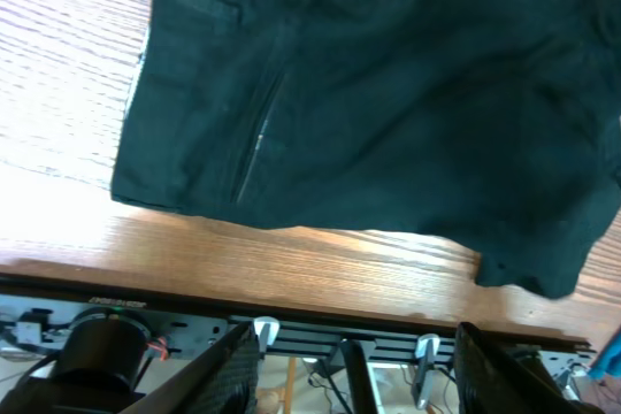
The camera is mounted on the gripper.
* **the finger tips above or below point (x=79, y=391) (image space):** Above.
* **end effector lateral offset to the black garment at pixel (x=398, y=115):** Right: 3.0 centimetres.
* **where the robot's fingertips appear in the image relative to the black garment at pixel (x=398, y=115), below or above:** Below.
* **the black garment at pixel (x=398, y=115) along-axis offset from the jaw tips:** 22.0 centimetres.
